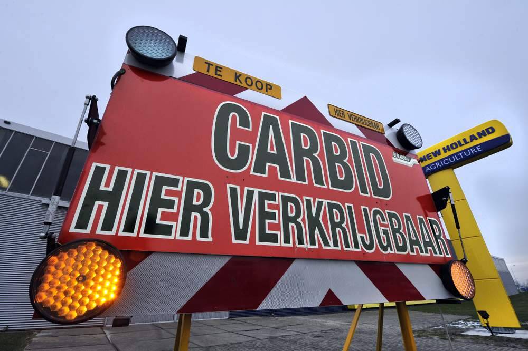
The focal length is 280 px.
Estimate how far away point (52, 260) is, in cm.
98.9
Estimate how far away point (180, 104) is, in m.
1.549
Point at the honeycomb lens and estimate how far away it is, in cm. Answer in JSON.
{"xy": [77, 281], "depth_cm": 100.5}
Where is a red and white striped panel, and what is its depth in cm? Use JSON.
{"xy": [264, 274], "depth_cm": 136.4}
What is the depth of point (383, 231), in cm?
182.4
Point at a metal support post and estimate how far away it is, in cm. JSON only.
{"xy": [61, 183], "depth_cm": 122.0}
